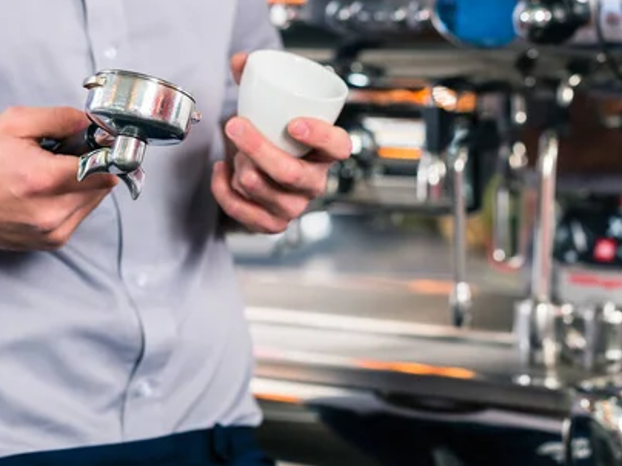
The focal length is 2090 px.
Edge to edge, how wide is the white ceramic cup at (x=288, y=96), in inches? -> Close to 2.9in.
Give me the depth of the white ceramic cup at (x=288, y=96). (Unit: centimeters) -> Approximately 141.5cm.
